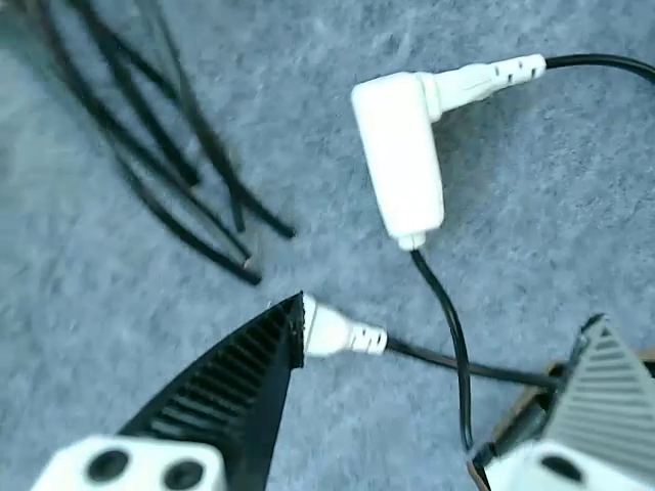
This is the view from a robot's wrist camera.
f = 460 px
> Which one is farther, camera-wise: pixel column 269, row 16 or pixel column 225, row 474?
Pixel column 269, row 16
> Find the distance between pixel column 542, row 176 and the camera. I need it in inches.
About 6.7 in
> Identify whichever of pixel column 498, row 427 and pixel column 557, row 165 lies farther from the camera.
Pixel column 498, row 427
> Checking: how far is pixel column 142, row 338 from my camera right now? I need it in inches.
About 8.2 in
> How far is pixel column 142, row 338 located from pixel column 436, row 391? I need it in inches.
About 5.3 in
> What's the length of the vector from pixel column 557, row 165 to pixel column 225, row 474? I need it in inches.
About 6.0 in
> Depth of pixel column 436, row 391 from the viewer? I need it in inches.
About 8.4 in
